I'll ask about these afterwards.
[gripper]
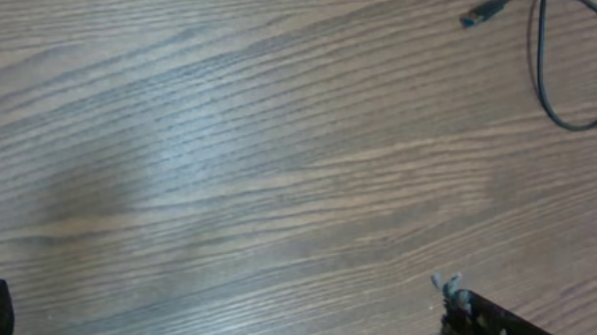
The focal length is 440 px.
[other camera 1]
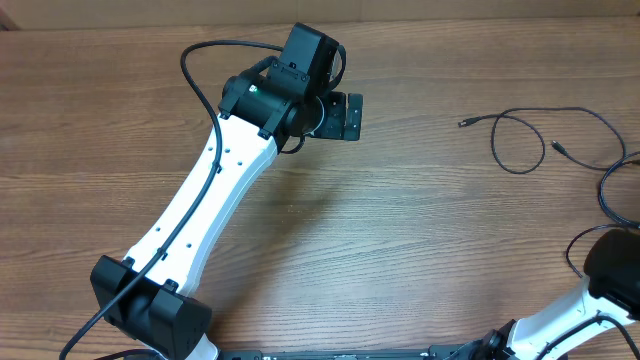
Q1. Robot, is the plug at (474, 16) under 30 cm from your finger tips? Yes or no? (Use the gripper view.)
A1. No

